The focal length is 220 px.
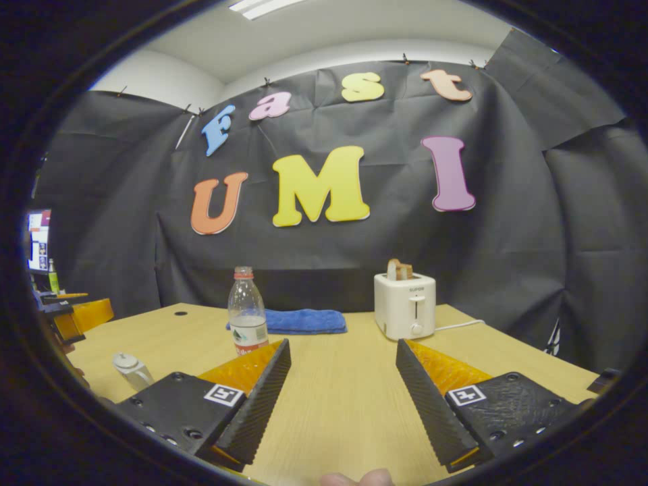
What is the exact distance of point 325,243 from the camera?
0.75 m

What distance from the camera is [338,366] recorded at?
13.54 inches

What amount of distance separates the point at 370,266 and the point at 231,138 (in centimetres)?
91.7

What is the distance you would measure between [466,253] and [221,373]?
0.76 meters

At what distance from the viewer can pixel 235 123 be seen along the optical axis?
898 mm

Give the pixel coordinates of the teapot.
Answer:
(131, 368)

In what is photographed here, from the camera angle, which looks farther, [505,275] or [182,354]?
[505,275]

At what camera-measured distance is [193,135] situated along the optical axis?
967 millimetres

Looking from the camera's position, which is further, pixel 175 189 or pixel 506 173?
pixel 175 189

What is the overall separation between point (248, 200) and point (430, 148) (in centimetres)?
71.7

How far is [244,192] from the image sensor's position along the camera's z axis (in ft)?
2.77

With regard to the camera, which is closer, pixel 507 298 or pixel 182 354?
pixel 182 354

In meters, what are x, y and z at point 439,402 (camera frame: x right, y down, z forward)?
(0.043, 0.067, 0.054)

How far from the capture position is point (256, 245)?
811 millimetres

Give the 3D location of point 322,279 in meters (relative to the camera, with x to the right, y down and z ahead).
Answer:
(-0.006, 0.138, 0.748)

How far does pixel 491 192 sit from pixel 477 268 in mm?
310

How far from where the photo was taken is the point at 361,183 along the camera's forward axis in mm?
735

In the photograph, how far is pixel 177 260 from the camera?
0.90m
